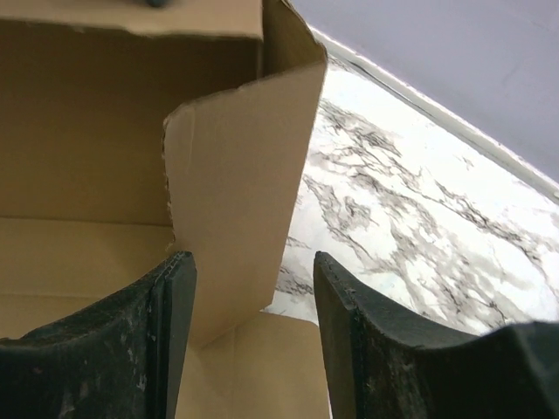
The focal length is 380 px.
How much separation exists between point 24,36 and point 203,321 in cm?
16.2

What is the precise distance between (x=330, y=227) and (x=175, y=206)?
20.1 cm

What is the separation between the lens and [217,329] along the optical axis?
0.231 meters

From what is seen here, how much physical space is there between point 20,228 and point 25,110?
4.01 inches

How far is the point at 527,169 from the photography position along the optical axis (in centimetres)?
38.3

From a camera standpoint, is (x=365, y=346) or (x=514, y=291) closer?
(x=365, y=346)

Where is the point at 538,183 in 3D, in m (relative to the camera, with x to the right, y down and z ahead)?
(0.250, -0.025, 0.372)

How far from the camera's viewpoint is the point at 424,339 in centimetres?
6.5

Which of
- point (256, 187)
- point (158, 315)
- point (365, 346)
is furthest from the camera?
point (256, 187)

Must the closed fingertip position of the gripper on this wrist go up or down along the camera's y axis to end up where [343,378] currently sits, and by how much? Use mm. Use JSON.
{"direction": "down", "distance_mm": 20}

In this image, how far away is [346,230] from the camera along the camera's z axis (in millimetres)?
306

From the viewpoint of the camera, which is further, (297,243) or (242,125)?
(297,243)

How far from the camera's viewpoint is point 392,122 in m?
0.396

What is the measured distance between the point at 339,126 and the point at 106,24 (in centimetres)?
29.1

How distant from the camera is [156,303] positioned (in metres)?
0.096

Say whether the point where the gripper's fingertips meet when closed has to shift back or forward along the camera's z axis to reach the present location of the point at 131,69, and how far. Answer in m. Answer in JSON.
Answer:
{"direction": "forward", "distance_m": 0.031}

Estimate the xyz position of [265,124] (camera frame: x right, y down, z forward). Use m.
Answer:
(-0.004, -0.027, 0.120)

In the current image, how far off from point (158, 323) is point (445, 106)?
1.383 feet

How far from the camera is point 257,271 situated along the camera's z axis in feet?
0.652

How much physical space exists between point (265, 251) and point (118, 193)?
12.2 cm

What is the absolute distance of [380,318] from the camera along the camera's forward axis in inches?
3.18

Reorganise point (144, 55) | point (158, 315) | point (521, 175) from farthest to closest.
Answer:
point (521, 175) > point (144, 55) > point (158, 315)

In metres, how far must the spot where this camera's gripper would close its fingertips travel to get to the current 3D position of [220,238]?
0.016

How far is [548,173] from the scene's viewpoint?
38.3cm

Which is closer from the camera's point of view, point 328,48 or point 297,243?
point 297,243

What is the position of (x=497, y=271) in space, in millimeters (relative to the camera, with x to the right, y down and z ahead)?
(170, 48, 300)

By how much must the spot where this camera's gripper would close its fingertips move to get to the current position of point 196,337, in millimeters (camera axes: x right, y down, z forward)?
(-38, 56, 73)
